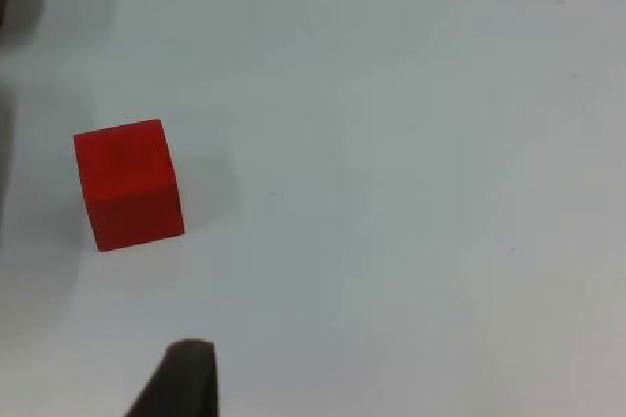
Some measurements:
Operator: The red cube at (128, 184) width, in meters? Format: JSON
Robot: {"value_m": 0.05}
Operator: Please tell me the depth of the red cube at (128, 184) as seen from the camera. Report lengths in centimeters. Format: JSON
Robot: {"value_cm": 43}
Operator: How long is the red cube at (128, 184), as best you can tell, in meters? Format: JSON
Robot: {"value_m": 0.07}
